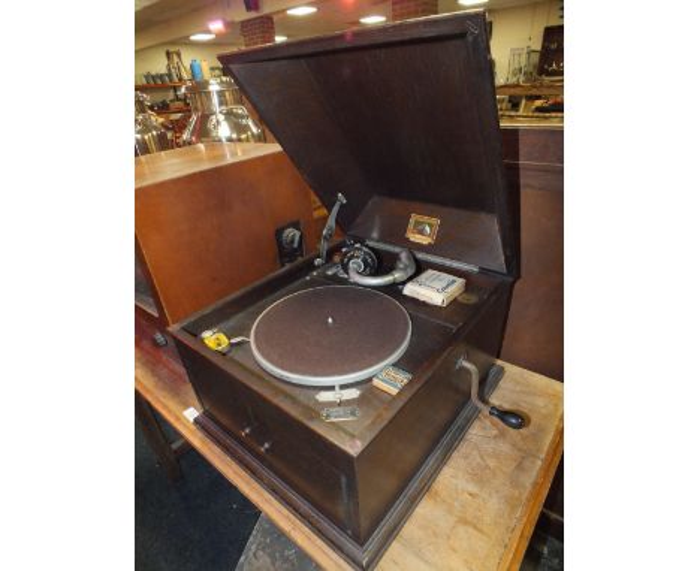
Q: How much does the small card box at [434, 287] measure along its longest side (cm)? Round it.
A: 10 cm.
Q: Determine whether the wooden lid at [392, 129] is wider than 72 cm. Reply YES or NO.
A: NO.
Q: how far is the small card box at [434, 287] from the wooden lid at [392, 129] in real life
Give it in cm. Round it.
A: 27 cm.
